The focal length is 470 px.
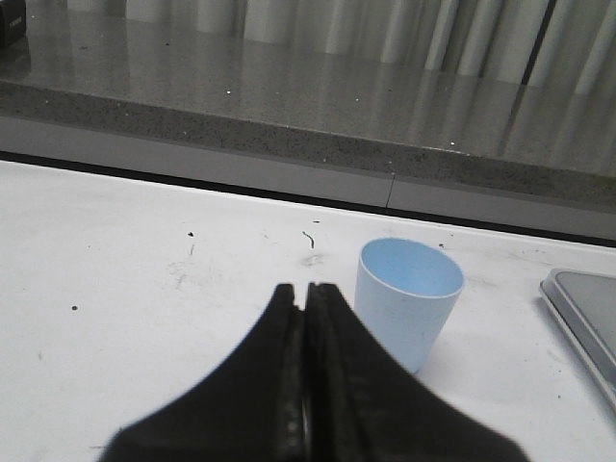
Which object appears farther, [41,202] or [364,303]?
[41,202]

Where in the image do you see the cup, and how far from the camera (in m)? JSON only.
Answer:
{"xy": [408, 300], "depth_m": 0.306}

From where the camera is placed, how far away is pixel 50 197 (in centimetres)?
50.9

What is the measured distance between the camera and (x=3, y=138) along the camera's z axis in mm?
570

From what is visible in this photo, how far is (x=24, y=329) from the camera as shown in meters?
0.338

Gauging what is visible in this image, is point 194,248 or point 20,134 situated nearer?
point 194,248

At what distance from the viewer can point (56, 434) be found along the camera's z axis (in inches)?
10.67

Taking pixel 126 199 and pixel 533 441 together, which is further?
pixel 126 199

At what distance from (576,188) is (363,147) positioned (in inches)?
10.18

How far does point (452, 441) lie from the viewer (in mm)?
59

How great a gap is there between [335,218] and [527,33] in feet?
2.580

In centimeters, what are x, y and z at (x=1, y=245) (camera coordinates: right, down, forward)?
(-27.2, 3.2, 42.1)

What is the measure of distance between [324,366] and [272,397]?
23mm

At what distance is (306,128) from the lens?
0.550 metres

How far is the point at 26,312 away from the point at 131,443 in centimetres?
35.6

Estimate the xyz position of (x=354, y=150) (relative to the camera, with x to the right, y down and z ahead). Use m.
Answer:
(0.054, -0.069, 0.555)

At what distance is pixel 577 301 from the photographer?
41.0 centimetres

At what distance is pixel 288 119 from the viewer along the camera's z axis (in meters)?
0.570
